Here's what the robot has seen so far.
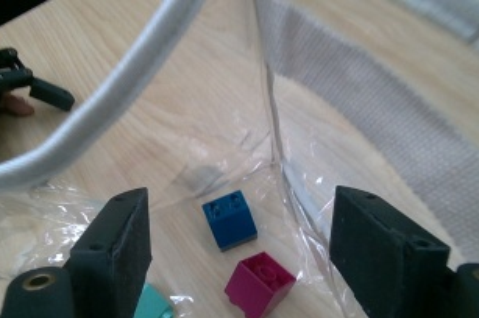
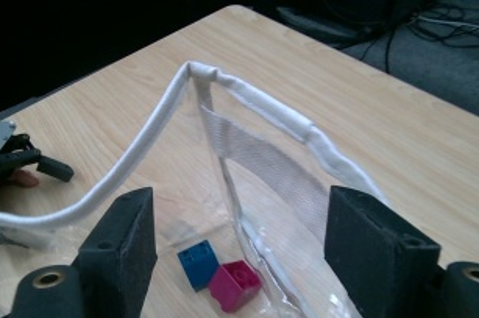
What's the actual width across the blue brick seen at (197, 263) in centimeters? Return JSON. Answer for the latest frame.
{"value_cm": 2.9}
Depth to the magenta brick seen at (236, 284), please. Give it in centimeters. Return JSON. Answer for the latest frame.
{"value_cm": 28.7}
